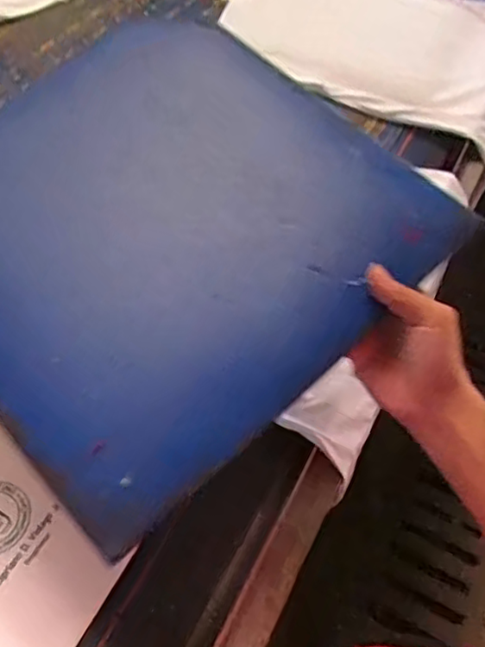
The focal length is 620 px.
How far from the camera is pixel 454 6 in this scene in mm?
1163

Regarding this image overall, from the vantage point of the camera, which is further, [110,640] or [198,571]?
[198,571]

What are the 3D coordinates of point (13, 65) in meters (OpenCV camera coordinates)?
(-0.379, -0.425, 1.018)

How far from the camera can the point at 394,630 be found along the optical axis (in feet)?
2.108

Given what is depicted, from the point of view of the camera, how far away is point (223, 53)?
23.39 inches

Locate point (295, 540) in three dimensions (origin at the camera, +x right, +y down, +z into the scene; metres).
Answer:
(0.054, 0.223, 0.629)

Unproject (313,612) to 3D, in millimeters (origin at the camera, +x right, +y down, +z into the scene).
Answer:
(76, 311, 657)

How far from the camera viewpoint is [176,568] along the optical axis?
0.582 m

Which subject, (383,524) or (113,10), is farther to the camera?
(113,10)

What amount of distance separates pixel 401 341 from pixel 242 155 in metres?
0.207

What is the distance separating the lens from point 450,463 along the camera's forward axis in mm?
498

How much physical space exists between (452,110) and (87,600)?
92.1 cm

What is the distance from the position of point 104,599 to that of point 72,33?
3.071 ft

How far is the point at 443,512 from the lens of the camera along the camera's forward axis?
0.687m

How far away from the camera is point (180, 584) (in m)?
0.578

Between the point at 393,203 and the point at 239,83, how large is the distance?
17.6cm

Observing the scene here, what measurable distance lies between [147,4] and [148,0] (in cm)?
1.4

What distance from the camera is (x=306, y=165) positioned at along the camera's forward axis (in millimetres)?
548

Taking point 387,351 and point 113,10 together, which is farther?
point 113,10

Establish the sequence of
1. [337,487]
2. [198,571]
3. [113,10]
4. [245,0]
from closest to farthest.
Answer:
[198,571] < [337,487] < [113,10] < [245,0]

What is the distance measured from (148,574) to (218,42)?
514 mm

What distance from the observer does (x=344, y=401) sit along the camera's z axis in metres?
0.669

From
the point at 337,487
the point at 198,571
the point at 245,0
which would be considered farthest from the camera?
the point at 245,0
